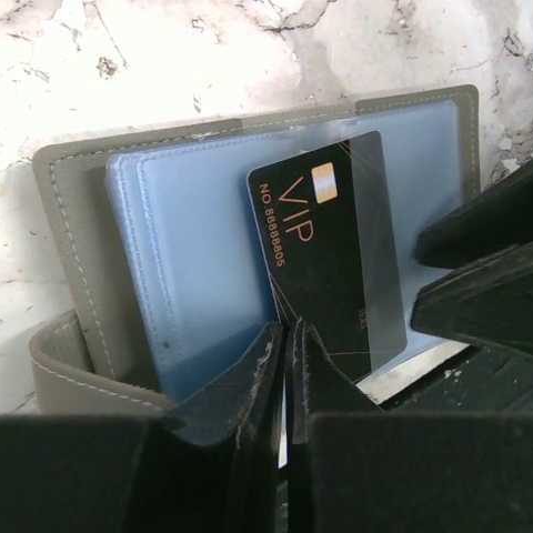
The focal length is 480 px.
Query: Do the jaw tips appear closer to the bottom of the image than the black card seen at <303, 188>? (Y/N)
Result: Y.
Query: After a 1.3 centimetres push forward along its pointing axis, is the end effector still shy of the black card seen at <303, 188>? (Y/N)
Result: Y.
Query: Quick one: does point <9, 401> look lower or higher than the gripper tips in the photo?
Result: Lower.
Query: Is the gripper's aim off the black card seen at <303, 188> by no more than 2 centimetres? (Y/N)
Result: N.
